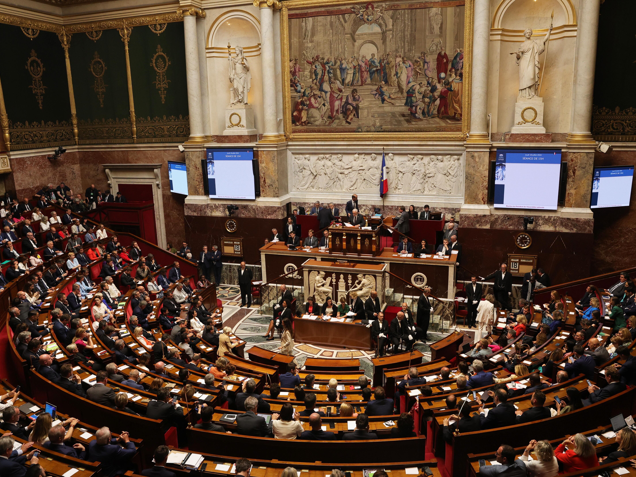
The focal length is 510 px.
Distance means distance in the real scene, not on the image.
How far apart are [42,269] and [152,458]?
9.09 m

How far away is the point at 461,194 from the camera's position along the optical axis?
17797mm

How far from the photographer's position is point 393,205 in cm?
1868

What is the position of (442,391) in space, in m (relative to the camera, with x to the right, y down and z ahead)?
(2.13, 2.61, 8.74)

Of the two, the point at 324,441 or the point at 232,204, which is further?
the point at 232,204

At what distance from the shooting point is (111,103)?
21699 millimetres

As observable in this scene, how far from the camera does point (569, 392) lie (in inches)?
283

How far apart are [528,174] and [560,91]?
3139mm

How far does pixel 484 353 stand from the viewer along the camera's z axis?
35.1ft

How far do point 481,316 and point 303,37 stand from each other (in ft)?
38.7

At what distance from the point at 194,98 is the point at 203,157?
2318 millimetres

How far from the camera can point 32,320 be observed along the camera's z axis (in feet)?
35.1

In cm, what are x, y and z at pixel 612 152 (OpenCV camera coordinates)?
(931, -271, 1619)

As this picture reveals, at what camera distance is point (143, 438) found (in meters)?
7.36

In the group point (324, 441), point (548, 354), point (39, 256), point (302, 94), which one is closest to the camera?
point (324, 441)

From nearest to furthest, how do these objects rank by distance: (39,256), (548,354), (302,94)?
(548,354), (39,256), (302,94)

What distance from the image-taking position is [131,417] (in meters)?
7.32

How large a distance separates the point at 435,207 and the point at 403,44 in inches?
227

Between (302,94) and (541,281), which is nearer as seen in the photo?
(541,281)

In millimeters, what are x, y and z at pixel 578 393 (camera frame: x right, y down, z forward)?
(3681, 2186, 7227)

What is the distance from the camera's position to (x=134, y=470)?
6.79 meters

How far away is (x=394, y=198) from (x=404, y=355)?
8.48 metres

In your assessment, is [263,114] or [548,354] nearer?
[548,354]
